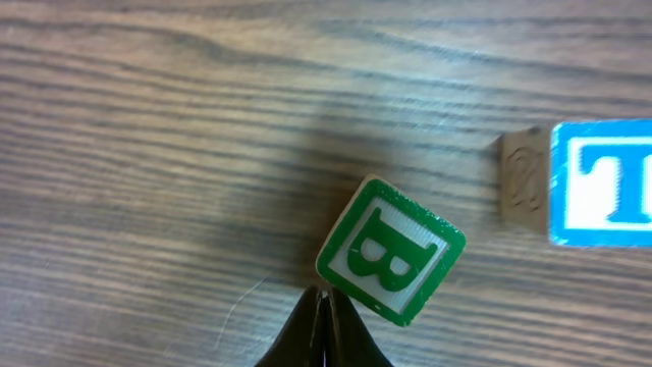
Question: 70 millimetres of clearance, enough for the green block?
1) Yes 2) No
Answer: 1) Yes

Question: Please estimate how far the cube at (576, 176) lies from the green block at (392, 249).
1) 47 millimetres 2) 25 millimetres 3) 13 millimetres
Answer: 1) 47 millimetres

